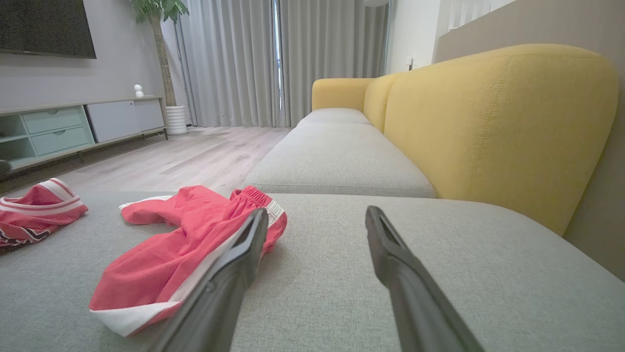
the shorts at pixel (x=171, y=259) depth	0.245 meters
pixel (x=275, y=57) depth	3.431 meters
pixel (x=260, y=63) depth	3.465 meters
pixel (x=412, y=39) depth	2.052 meters
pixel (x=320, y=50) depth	3.335 meters
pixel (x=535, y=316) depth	0.224 meters
